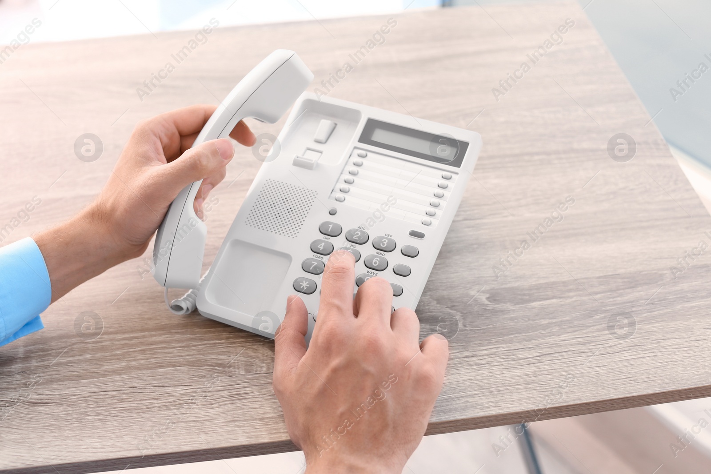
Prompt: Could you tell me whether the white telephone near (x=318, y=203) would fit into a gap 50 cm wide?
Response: yes

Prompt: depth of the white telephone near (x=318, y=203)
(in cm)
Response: 52.8 cm

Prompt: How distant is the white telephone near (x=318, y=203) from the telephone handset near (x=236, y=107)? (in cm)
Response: 9.7 cm

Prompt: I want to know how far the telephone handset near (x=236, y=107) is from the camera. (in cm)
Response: 53.0 cm

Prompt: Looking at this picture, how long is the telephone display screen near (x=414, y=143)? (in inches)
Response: 3.2 in

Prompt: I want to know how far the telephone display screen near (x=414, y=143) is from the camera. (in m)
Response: 0.553 m

